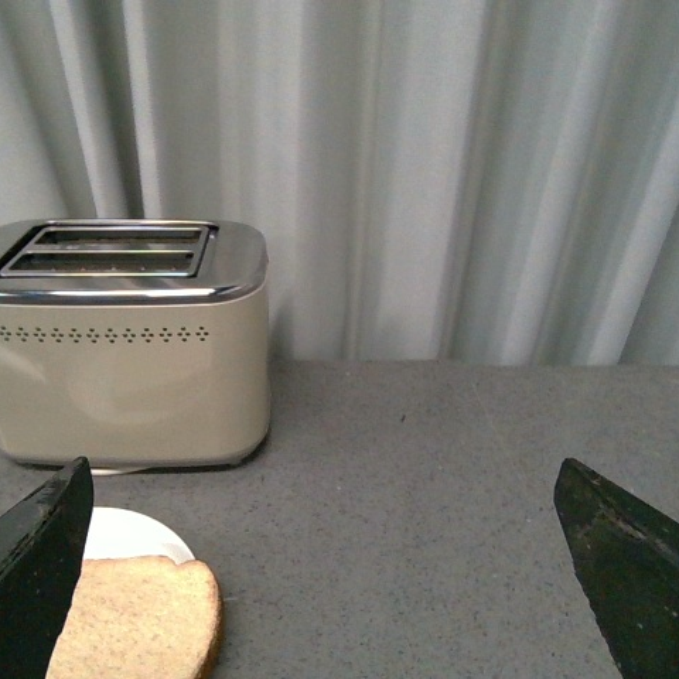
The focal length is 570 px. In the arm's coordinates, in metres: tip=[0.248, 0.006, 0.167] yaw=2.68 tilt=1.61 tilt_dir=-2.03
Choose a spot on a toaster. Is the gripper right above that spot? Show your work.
Toaster: pixel (116, 355)
Where the gripper would land: below the picture
Gap right in the picture ~ -0.126 m
Gap up in the picture ~ 0.295 m
Picture right, in the arm's axes = (cos(yaw), sin(yaw)) = (cos(2.68), sin(2.68)) = (-0.895, 0.445)
Picture up, in the arm's axes = (-sin(yaw), cos(yaw)) = (-0.445, -0.895)
Move = gap right * picture right + gap up * picture up = -0.126 * (-0.895, 0.445) + 0.295 * (-0.445, -0.895) = (-0.019, -0.320) m
New position = tip + move = (0.248, 0.006) + (-0.019, -0.320) = (0.229, -0.314) m
Distance to move = sqrt((-0.019)**2 + (-0.320)**2) = 0.321 m
Lined up (within 0.02 m)? 0.321 >= 0.02, so no
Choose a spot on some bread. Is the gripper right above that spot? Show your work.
Bread: pixel (139, 616)
Where the gripper would land: below the picture
Gap right in the picture ~ -0.097 m
Gap up in the picture ~ 0.157 m
Picture right, in the arm's axes = (cos(yaw), sin(yaw)) = (cos(2.68), sin(2.68)) = (-0.895, 0.445)
Picture up, in the arm's axes = (-sin(yaw), cos(yaw)) = (-0.445, -0.895)
Move = gap right * picture right + gap up * picture up = -0.097 * (-0.895, 0.445) + 0.157 * (-0.445, -0.895) = (0.017, -0.184) m
New position = tip + move = (0.248, 0.006) + (0.017, -0.184) = (0.265, -0.178) m
Distance to move = sqrt(0.017**2 + (-0.184)**2) = 0.185 m
Lined up (within 0.02 m)? 0.185 >= 0.02, so no
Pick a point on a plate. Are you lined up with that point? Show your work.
Plate: pixel (133, 535)
Where the gripper would land: below the picture
Gap right in the picture ~ -0.118 m
Gap up in the picture ~ 0.232 m
Picture right, in the arm's axes = (cos(yaw), sin(yaw)) = (cos(2.68), sin(2.68)) = (-0.895, 0.445)
Picture up, in the arm's axes = (-sin(yaw), cos(yaw)) = (-0.445, -0.895)
Move = gap right * picture right + gap up * picture up = -0.118 * (-0.895, 0.445) + 0.232 * (-0.445, -0.895) = (0.002, -0.260) m
New position = tip + move = (0.248, 0.006) + (0.002, -0.260) = (0.250, -0.254) m
Distance to move = sqrt(0.002**2 + (-0.260)**2) = 0.260 m
Lined up (within 0.02 m)? 0.260 >= 0.02, so no
